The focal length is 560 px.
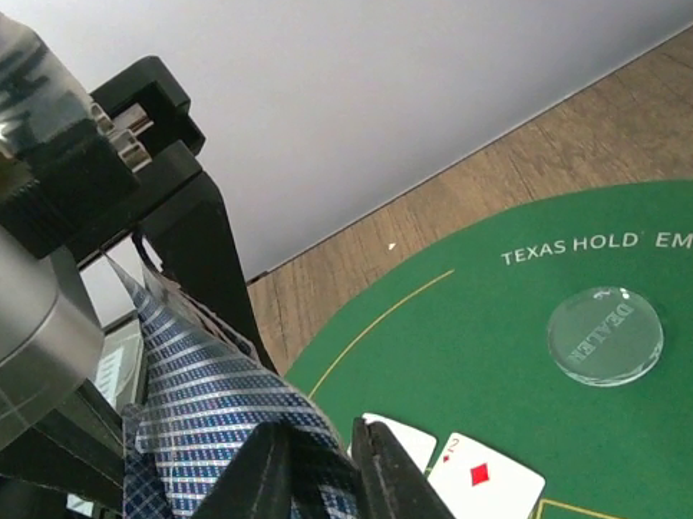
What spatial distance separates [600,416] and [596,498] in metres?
0.04

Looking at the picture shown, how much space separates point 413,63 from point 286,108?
123 mm

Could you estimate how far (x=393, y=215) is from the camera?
0.50m

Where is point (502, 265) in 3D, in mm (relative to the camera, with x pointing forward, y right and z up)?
(402, 110, -5)

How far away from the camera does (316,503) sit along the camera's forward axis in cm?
9.7

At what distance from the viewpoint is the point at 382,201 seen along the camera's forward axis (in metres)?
0.60

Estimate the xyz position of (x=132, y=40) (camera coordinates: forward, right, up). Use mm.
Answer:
(458, -180, 184)

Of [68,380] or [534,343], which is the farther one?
[534,343]

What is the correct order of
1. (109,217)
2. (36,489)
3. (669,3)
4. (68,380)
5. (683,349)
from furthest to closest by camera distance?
(669,3) > (36,489) > (683,349) > (109,217) > (68,380)

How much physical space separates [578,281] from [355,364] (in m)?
0.17

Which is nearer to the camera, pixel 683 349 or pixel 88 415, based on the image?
pixel 88 415

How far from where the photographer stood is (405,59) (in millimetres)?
505

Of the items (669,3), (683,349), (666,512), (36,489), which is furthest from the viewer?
(669,3)

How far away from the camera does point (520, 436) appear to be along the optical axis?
1.058 ft

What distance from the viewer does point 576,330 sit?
33.6 centimetres

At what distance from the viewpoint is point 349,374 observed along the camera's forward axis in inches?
16.40

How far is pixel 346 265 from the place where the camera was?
1.627 ft

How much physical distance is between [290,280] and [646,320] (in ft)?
1.00

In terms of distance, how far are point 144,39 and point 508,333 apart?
37.1 cm

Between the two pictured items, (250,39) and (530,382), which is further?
(250,39)

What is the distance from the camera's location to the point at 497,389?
0.35 meters

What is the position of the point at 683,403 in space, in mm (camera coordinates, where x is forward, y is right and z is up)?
(290, 169, -72)

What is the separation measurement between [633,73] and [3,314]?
0.50 meters
